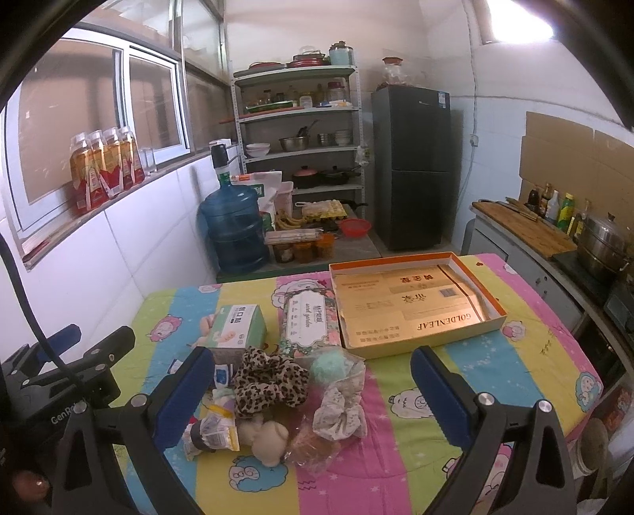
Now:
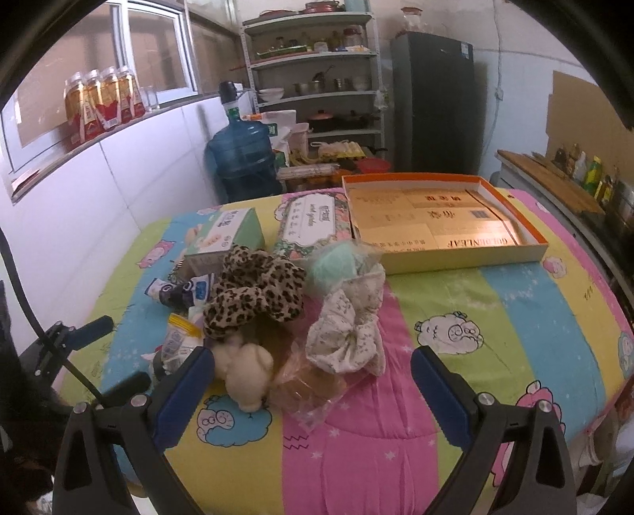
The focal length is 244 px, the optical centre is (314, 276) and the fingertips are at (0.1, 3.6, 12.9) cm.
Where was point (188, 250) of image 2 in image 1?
[206, 341]
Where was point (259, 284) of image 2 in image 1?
[275, 381]
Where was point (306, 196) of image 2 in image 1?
[301, 294]
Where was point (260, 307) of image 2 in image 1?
[278, 399]
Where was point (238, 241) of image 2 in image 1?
[251, 339]
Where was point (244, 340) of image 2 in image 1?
[264, 417]
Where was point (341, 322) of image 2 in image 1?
[336, 408]
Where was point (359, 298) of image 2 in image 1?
[348, 390]
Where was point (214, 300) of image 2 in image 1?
[243, 393]
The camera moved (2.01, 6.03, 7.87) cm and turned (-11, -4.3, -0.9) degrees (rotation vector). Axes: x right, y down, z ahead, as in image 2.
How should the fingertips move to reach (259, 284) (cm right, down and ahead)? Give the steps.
Match in image 1: (275, 381)
Lens distortion: too large to triangulate
Estimated depth ≈ 19.7 cm
Right of the camera = (x - centre x) × depth / focal length = (259 - 314) × 19.7 / 244 = -4.4 cm
Down from the camera = (y - centre y) × depth / focal length = (284 - 276) × 19.7 / 244 = 0.6 cm
From the fingertips = (right, down, depth) - fingertips = (-4.4, 0.6, 19.7) - (0.1, 3.6, 12.9) = (-4.5, -3.0, 6.8) cm
Between the fingers? no
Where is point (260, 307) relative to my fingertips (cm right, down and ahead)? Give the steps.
Match in image 1: (278, 399)
Lens distortion: too large to triangulate
Estimated depth ≈ 18.2 cm
Right of the camera = (x - centre x) × depth / focal length = (260 - 314) × 18.2 / 244 = -4.0 cm
Down from the camera = (y - centre y) × depth / focal length = (307 - 276) × 18.2 / 244 = 2.3 cm
From the fingertips = (right, down, depth) - fingertips = (-4.0, 2.3, 18.2) - (0.1, 3.6, 12.9) = (-4.1, -1.3, 5.3) cm
Between the fingers? no
